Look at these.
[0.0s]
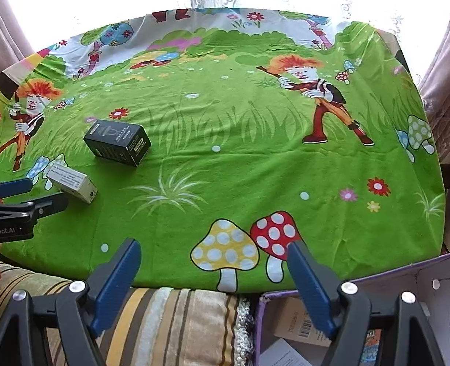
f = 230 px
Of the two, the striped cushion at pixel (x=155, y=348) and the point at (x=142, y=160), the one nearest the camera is the striped cushion at pixel (x=155, y=348).
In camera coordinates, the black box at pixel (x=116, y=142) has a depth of 24.8 centimetres.
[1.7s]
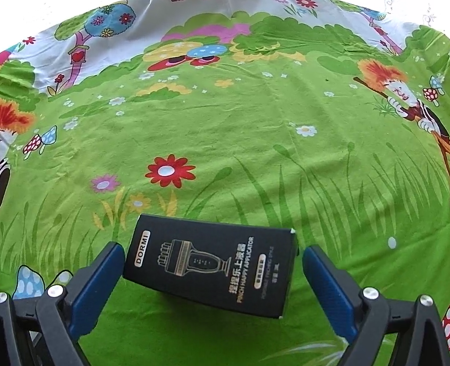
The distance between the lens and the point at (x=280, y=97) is 22.3 centimetres.
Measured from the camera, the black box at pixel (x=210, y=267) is 10.2 centimetres away.
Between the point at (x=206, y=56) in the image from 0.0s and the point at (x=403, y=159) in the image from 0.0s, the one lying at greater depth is the point at (x=206, y=56) in the image from 0.0s.
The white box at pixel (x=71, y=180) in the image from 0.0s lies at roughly 22.9 centimetres from the camera.
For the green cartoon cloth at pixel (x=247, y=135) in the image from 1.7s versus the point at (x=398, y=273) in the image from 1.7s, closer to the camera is the point at (x=398, y=273) in the image from 1.7s.
